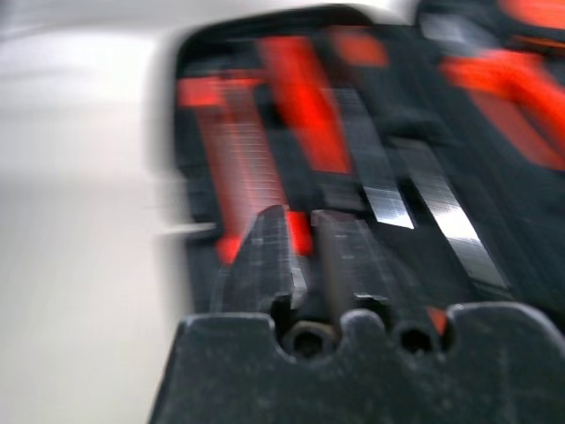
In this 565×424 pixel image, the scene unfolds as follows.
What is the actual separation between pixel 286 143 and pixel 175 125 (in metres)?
0.056

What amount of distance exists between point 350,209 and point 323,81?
0.077m

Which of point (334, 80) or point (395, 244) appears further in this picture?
point (334, 80)

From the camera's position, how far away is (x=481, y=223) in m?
0.144

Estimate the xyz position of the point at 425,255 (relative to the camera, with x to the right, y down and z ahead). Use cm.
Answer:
(6.0, 1.9, 14.3)

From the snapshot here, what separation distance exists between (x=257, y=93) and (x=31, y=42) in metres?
0.180

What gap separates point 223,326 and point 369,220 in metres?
0.103

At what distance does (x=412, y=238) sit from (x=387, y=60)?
0.104 m

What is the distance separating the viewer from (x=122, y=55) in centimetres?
23.3

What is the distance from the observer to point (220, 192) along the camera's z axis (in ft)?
0.504

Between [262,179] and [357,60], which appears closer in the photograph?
[262,179]

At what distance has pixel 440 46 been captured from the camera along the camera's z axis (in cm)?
19.6

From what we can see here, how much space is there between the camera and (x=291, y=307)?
2.86 inches

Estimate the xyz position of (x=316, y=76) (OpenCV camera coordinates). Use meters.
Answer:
(0.020, -0.072, 0.189)

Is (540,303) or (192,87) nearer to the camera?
(540,303)

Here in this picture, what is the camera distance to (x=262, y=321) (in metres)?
0.062

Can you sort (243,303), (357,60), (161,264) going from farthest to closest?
(357,60), (161,264), (243,303)

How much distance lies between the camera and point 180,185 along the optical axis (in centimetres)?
15.8

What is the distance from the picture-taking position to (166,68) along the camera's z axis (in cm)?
22.6

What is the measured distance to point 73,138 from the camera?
0.199 m

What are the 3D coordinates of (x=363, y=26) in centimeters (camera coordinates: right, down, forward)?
(5.0, -10.9, 20.6)

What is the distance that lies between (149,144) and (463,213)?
16.3 centimetres

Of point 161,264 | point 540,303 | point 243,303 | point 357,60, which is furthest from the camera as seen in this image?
point 357,60
